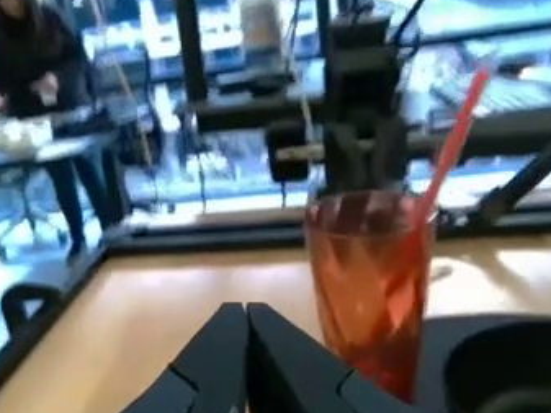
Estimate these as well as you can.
Q: Next: the spot at pixel 40,195 or the spot at pixel 458,389, which is closer to the camera?
A: Should be the spot at pixel 458,389.
Q: Which one is more distant from the lens: the spot at pixel 453,247 or the spot at pixel 234,84?
A: It's the spot at pixel 234,84.
Q: Of the spot at pixel 206,374 and the spot at pixel 226,182, is the latter farther from the camera? (Y/N)
A: Y
Q: For this image, determine the depth of the spot at pixel 138,88.
A: Depth: 340 cm.
